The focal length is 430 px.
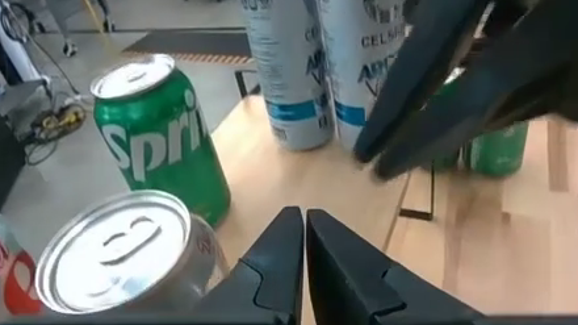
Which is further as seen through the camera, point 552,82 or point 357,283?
point 552,82

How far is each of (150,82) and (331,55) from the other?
5.05 inches

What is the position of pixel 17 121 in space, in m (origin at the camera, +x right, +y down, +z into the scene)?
(-1.824, -0.273, 2.734)

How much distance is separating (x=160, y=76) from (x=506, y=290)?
1.149 feet

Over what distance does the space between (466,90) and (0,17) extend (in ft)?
11.00

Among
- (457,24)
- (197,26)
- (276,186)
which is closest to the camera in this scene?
(457,24)

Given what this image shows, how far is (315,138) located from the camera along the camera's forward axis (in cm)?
35.7

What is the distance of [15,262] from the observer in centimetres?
17.9

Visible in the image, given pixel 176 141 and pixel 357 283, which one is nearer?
pixel 357 283

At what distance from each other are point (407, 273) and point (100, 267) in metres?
0.10

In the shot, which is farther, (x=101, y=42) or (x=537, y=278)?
(x=101, y=42)

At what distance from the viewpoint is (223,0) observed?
13.252ft

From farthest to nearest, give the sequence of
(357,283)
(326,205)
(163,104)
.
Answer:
(326,205)
(163,104)
(357,283)

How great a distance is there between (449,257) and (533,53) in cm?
35.6

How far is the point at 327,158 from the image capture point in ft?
1.17

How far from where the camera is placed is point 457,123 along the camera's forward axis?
0.373 feet

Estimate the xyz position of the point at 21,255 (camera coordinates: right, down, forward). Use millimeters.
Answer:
(-121, 42, 186)

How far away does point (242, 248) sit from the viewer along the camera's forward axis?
29.4 cm

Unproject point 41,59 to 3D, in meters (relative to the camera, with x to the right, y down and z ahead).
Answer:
(-1.962, -0.811, 3.220)

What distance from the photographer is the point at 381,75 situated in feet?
0.98

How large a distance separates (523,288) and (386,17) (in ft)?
0.92

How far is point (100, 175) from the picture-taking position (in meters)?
2.12

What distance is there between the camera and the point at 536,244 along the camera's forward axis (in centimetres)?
42.7
